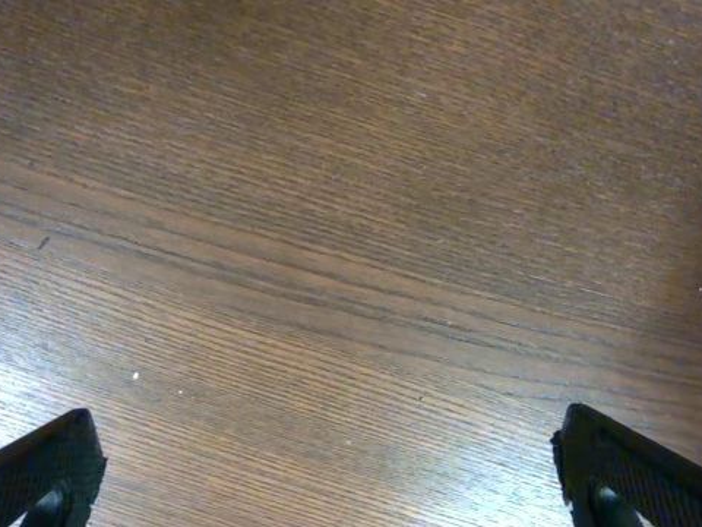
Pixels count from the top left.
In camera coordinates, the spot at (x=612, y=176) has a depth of 169 millimeters.
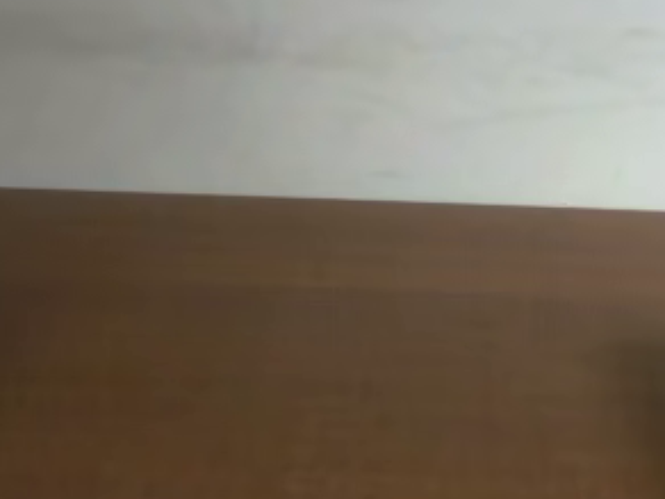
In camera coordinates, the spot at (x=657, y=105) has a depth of 562 millimeters.
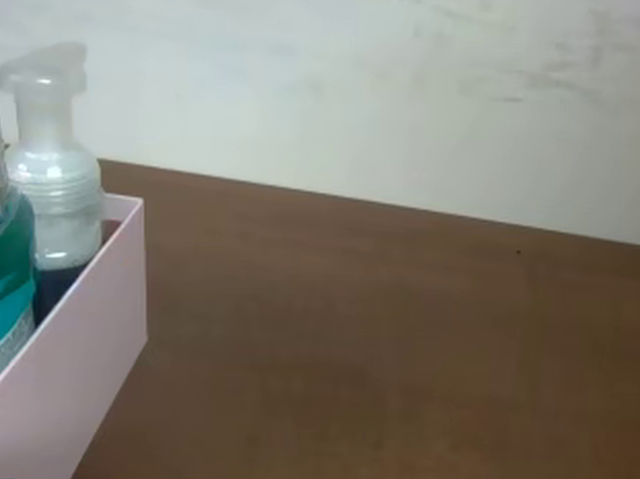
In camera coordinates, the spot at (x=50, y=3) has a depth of 595 millimeters.
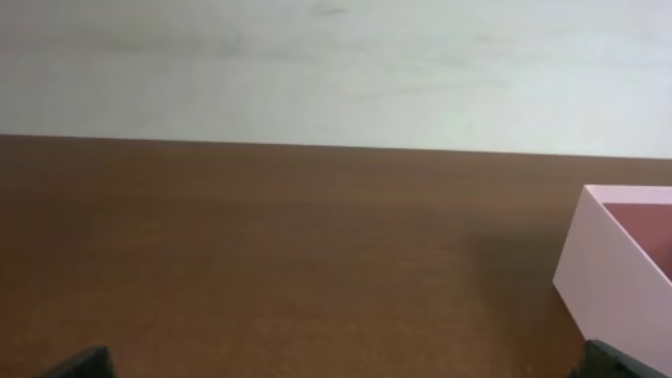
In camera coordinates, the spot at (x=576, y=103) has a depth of 587 millimeters.
